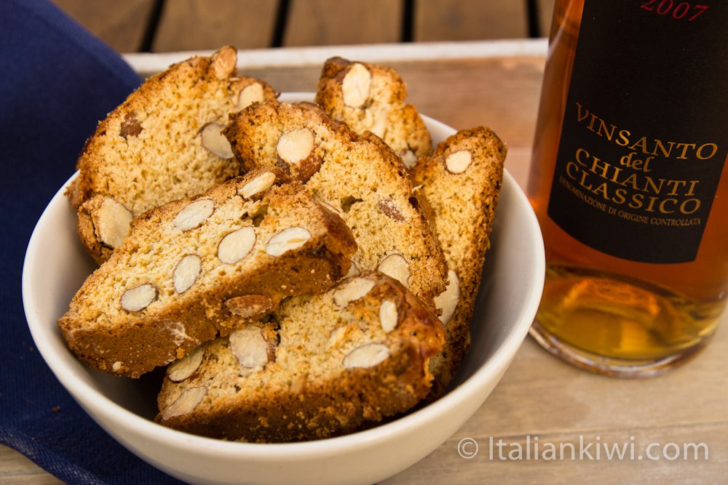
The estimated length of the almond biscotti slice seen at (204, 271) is 3.1 in.
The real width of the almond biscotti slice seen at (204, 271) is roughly 1.5 in.
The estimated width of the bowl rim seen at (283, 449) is 4.6 in.
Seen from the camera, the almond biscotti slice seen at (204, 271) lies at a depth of 12.0 in.
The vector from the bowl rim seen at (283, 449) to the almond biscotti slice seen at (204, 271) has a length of 2.2 in.
